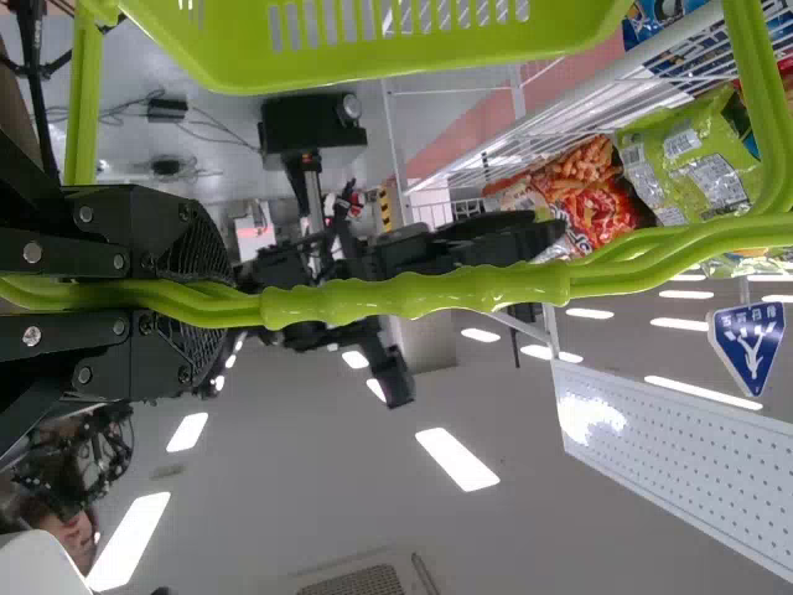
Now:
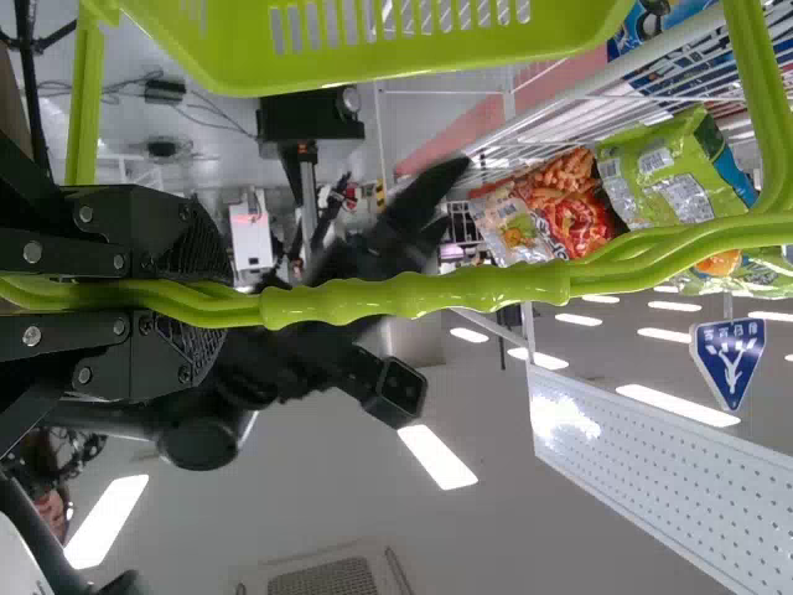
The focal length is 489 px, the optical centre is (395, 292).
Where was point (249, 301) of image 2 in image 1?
moved
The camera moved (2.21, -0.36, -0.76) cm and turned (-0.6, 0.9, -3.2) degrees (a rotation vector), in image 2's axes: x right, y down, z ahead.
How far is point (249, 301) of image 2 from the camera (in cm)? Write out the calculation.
Match in image 1: it moved, so can't triangulate
Estimated depth ≈ 14.7 cm
